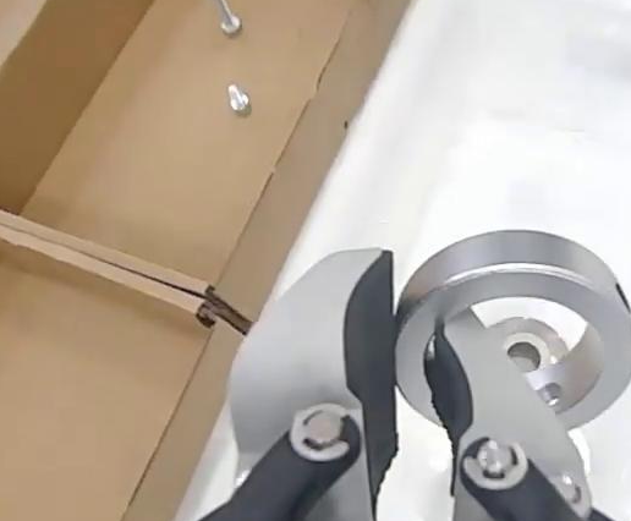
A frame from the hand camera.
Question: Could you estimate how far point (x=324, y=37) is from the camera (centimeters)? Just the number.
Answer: 45.0

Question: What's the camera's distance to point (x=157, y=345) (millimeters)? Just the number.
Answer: 381

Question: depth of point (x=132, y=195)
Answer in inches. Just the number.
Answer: 17.1

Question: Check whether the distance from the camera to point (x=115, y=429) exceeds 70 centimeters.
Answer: No.

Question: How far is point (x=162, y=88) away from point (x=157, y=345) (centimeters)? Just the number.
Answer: 20.2

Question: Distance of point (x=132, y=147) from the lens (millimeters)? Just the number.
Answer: 453

